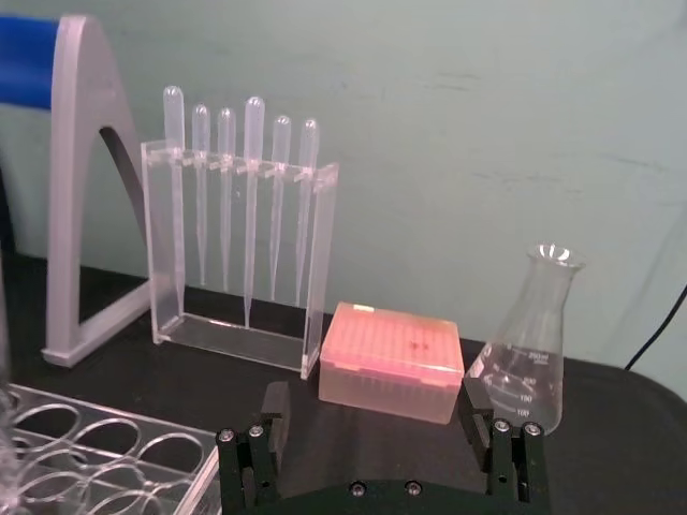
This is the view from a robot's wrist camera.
Seen from the camera, the point at column 574, row 174 lies at a depth of 68 centimetres.
The point at column 221, row 162 has a depth from the camera of 35 centimetres.
From the viewpoint, the point at column 477, row 39 is farther than the point at column 54, row 256 by approximately 29 centimetres.
The point at column 425, row 24 lies at a distance from the point at column 221, row 162 of about 45 centimetres.
